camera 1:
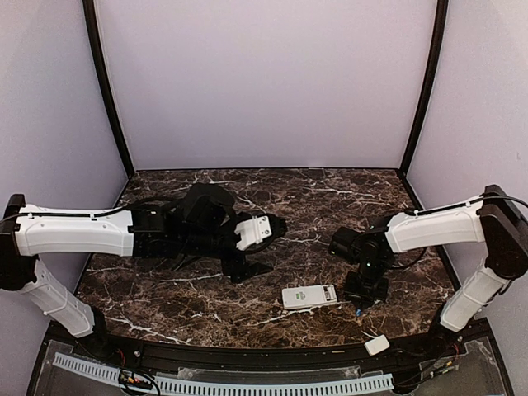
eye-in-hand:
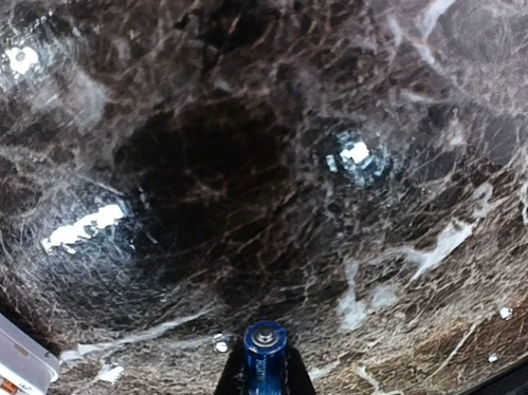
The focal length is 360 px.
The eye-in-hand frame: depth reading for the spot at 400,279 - 3.3 in
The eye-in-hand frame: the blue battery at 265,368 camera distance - 3.3 in
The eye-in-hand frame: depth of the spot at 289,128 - 2.4 in
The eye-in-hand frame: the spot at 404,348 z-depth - 4.1 in
